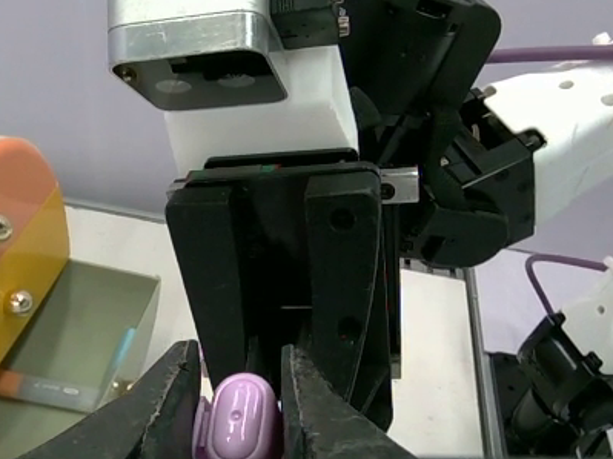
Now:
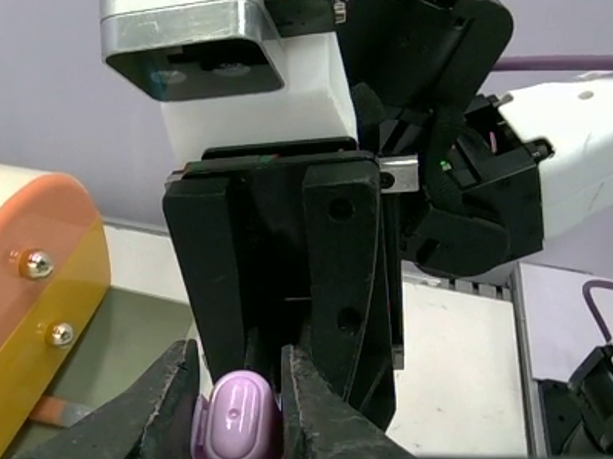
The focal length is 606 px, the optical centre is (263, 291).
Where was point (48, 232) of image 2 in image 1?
[7, 196]
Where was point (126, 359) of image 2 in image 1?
[85, 332]
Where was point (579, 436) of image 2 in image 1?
[529, 403]
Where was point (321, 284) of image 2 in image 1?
moved
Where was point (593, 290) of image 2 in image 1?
[536, 265]
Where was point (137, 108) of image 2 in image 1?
[95, 84]
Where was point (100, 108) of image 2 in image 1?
[57, 83]
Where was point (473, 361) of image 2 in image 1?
[428, 335]
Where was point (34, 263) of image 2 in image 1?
out of view
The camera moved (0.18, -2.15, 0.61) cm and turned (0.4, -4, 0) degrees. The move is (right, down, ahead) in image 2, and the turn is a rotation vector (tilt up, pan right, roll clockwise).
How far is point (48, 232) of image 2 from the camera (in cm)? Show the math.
Same point in image 1: (7, 196)
Lens distortion: small
With the camera's turn undone = (7, 196) rotated by (-0.4, 4, 0) degrees = (56, 203)
Shift in y = 203 - 232 = -29 px
Pixels from centre = 203 - 291 = -88 px
Depth = (focal length · move down - pixels from centre · move ahead) / shift = (606 · (-2.15) - (-88) · 0.61) / (-29) = (-1302.9 - (-53.68)) / (-29) = -1249.22 / (-29) = 43.1 cm
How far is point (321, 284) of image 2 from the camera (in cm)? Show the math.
Same point in image 1: it moved, so can't triangulate
Depth ≈ 17.4 cm
